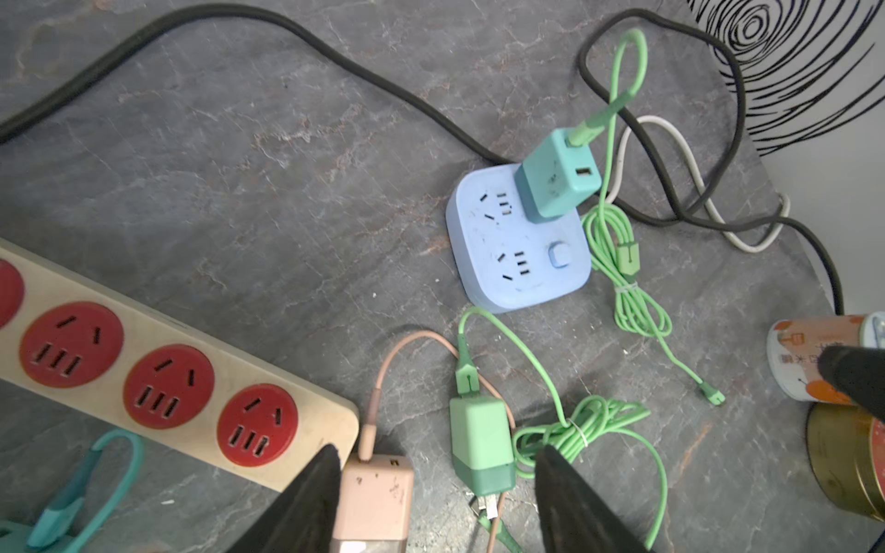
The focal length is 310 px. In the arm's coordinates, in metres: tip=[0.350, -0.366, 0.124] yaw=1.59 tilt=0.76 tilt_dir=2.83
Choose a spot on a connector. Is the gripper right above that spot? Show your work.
Connector: pixel (376, 482)
Going straight down, the gripper lands at: (389, 405)
Error right in the picture ≈ -0.010 m
Error up in the picture ≈ -0.033 m
Picture right, in the arm's axes = (cos(yaw), sin(yaw)) = (cos(1.59), sin(1.59)) = (-0.019, 1.000)
Picture up, in the arm's axes = (-sin(yaw), cos(yaw)) = (-1.000, -0.019)
Move = error right × picture right + error up × picture up = -0.010 × (-0.019, 1.000) + (-0.033) × (-1.000, -0.019) = (0.033, -0.009) m
New position = tip + move = (0.350, -0.366) + (0.033, -0.009) = (0.383, -0.375) m
Length of the move = √(0.033² + (-0.009)²) = 0.034 m
Lined up (within 0.02 m)? 0.034 ≥ 0.02, so no
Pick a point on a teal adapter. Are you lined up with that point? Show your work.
Teal adapter: pixel (557, 175)
Going straight down, the gripper lands at: (389, 405)
Error right in the picture ≈ 0.087 m
Error up in the picture ≈ 0.127 m
Picture right, in the arm's axes = (cos(yaw), sin(yaw)) = (cos(1.59), sin(1.59)) = (-0.019, 1.000)
Picture up, in the arm's axes = (-sin(yaw), cos(yaw)) = (-1.000, -0.019)
Move = error right × picture right + error up × picture up = 0.087 × (-0.019, 1.000) + 0.127 × (-1.000, -0.019) = (-0.129, 0.085) m
New position = tip + move = (0.350, -0.366) + (-0.129, 0.085) = (0.221, -0.281) m
Length of the move = √((-0.129)² + 0.085²) = 0.154 m
Lined up (within 0.02 m)? 0.154 ≥ 0.02, so no
